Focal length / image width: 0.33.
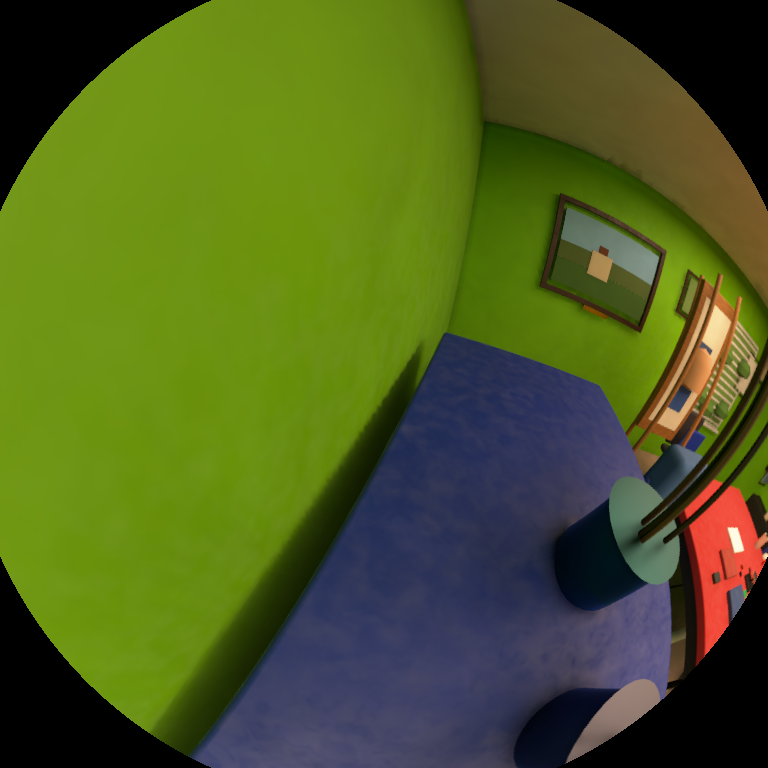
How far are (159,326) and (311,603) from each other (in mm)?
350

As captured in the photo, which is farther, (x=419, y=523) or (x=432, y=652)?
(x=419, y=523)

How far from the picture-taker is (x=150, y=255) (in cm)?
8.5

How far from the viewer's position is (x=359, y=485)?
76.5 cm

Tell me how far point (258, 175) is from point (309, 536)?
1.922 ft

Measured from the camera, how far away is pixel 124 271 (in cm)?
7.3

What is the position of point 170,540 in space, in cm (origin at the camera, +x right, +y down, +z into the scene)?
(-18.3, 13.4, 13.2)

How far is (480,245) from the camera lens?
185.6cm

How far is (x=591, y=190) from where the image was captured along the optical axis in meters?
1.157

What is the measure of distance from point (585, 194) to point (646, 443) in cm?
298.0

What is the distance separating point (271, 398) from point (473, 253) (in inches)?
87.42

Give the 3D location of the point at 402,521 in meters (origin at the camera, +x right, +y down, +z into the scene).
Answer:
(0.029, 0.217, 0.361)

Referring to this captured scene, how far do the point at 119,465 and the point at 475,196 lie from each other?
7.990 feet

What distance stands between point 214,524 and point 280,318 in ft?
0.716

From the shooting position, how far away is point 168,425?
0.427ft

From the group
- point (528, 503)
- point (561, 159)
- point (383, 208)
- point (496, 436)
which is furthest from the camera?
point (561, 159)

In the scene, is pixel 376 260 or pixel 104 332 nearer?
pixel 104 332

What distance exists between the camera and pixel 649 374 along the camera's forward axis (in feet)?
5.354

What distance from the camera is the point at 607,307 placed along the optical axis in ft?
5.279

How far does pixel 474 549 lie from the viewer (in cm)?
32.2

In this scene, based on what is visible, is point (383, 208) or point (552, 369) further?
point (552, 369)

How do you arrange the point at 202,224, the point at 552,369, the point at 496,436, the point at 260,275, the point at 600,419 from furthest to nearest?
the point at 552,369 → the point at 600,419 → the point at 496,436 → the point at 260,275 → the point at 202,224

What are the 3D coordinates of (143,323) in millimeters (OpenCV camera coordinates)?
(-138, -35, 96)
